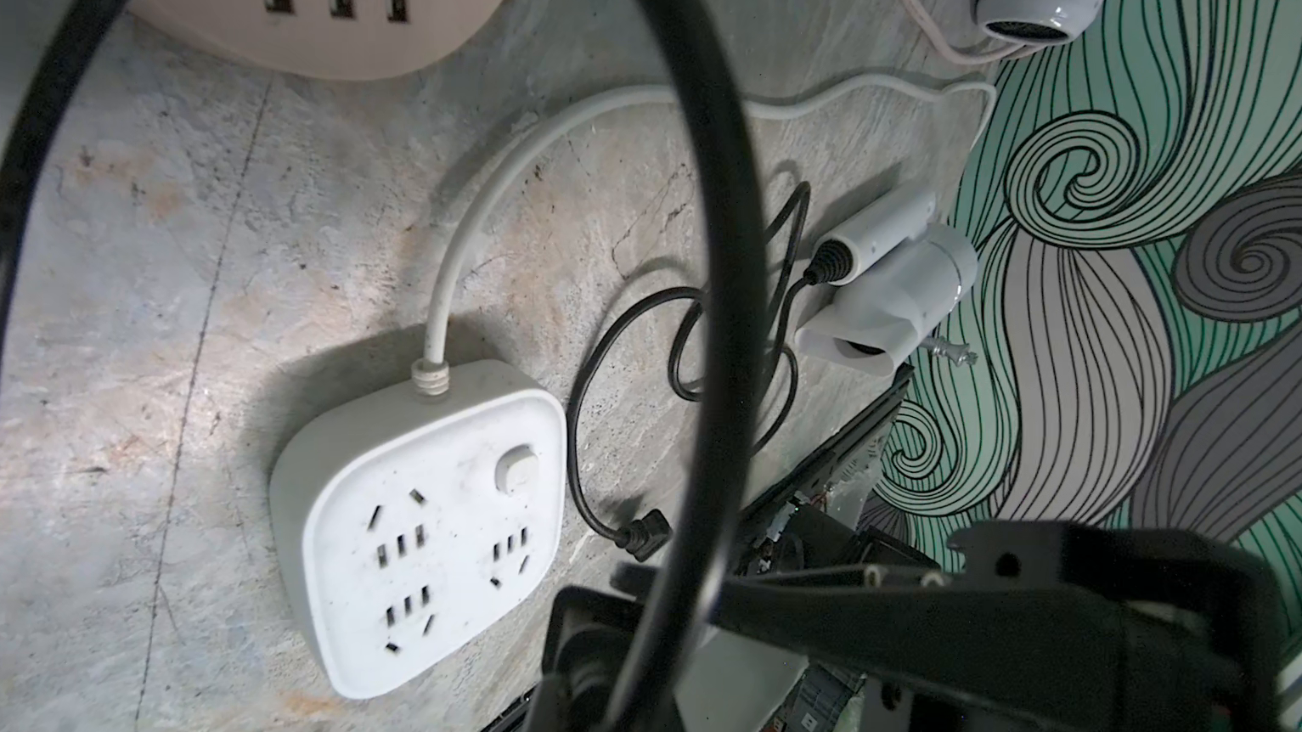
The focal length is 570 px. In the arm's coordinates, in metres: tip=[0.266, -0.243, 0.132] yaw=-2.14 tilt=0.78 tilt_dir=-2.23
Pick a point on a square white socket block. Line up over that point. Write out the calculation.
Square white socket block: pixel (413, 487)
Spot straight below the gripper: (323, 405)
Offset right in the picture ≈ 0.013 m
Offset up in the picture ≈ -0.024 m
Picture right, in the arm's axes = (cos(yaw), sin(yaw)) = (cos(-2.14), sin(-2.14)) = (-0.539, -0.842)
Picture up, in the arm's axes = (-sin(yaw), cos(yaw)) = (0.842, -0.539)
Move = offset right × picture right + offset up × picture up = 0.013 × (-0.539, -0.842) + (-0.024) × (0.842, -0.539) = (-0.027, 0.002) m
Goal = tip + move = (0.266, -0.243) + (-0.027, 0.002) = (0.239, -0.241) m
Length of the move = √((-0.027)² + 0.002²) = 0.027 m
Already lined up (within 0.02 m)? 0.027 ≥ 0.02, so no
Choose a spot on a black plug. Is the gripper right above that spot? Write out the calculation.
Black plug: pixel (645, 533)
Spot straight below the gripper: (323, 405)
Offset right in the picture ≈ 0.137 m
Offset up in the picture ≈ -0.140 m
Picture right, in the arm's axes = (cos(yaw), sin(yaw)) = (cos(-2.14), sin(-2.14)) = (-0.539, -0.842)
Picture up, in the arm's axes = (-sin(yaw), cos(yaw)) = (0.842, -0.539)
Move = offset right × picture right + offset up × picture up = 0.137 × (-0.539, -0.842) + (-0.140) × (0.842, -0.539) = (-0.192, -0.040) m
Goal = tip + move = (0.266, -0.243) + (-0.192, -0.040) = (0.074, -0.283) m
Length of the move = √((-0.192)² + (-0.040)²) = 0.196 m
Lined up (within 0.02 m)? 0.196 ≥ 0.02, so no
